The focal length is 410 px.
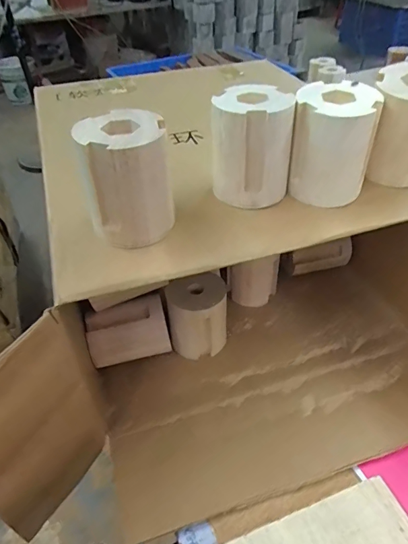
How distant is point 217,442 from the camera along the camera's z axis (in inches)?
19.00

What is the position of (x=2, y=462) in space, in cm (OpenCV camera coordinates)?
(-17.0, 16.0, 34.8)

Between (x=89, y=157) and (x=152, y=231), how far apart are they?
8.7cm

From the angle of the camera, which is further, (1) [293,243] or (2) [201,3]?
(2) [201,3]

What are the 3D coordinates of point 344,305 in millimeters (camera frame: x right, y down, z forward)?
(220, 52, 647)

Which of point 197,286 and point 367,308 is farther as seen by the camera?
point 367,308

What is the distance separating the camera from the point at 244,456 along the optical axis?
0.466 m

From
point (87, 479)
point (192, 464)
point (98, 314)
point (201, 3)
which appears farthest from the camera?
point (201, 3)

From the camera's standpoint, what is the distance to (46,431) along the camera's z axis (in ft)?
1.242

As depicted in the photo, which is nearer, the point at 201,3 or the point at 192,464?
the point at 192,464

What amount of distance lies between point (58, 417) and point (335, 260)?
1.545 ft

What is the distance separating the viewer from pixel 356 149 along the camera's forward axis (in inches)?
15.38

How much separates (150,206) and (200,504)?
0.308 metres

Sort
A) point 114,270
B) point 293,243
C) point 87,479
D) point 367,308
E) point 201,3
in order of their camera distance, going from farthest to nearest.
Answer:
point 201,3 > point 87,479 > point 367,308 > point 293,243 > point 114,270

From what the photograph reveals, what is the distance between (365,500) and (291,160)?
345mm

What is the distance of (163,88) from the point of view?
2.222ft

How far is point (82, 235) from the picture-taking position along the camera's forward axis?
1.280 ft

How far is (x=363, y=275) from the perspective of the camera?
647 mm

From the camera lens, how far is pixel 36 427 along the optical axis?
14.45 inches

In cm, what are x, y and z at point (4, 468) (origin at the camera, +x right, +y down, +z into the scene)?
(-17.0, 16.7, 35.1)

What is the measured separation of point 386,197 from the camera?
44.5 cm

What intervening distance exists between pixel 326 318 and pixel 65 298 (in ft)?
1.369

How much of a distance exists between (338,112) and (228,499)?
39.4 centimetres
